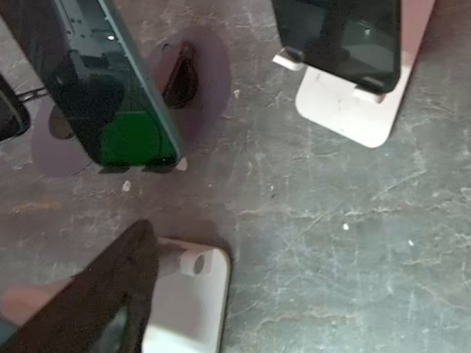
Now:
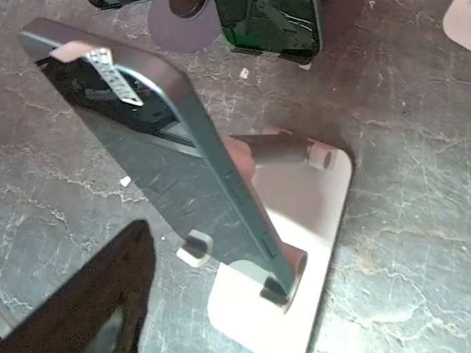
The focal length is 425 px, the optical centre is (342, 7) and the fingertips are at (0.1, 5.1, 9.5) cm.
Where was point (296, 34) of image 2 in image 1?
[155, 144]
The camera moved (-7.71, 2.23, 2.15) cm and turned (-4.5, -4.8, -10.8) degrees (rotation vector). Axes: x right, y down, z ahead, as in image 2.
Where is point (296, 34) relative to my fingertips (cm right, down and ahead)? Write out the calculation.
Match in image 1: (155, 144)
Lens distortion: small
Corrected for the turn = (155, 144) rotated by (4.5, 4.8, 10.8) degrees = (181, 72)
Shift in x = 181 − 296 = -115 px
Pixels from centre = 181 − 342 = -161 px
Depth = (focal length × move right − pixels from centre × move ahead) ÷ shift = (425 × (-7.71) − (-161) × 2.15) ÷ (-115) = (-3276.75 − (-346.15)) ÷ (-115) = -2930.6 ÷ (-115) = 25.5 cm
Right of the camera = (x − centre x) × depth ÷ focal length = (296 − 342) × 25.5 ÷ 425 = -2.8 cm
Down from the camera = (y − centre y) × depth ÷ focal length = (34 − 7) × 25.5 ÷ 425 = 1.6 cm
From the fingertips = (right, down, depth) − fingertips = (-2.8, 1.6, 25.5) − (0.1, 5.1, 9.5) = (-2.9, -3.5, 16.0) cm
Between the fingers? no
